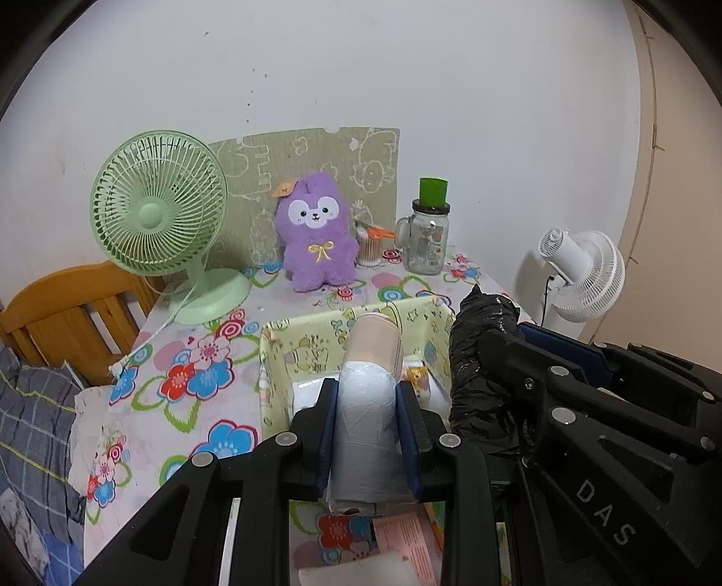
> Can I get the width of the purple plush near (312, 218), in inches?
4.8 in
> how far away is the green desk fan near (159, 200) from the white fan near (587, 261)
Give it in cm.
92.0 cm
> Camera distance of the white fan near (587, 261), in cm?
56.6 cm
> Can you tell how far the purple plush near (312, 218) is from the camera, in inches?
17.9 in
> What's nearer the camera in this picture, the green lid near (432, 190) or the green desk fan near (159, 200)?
The green desk fan
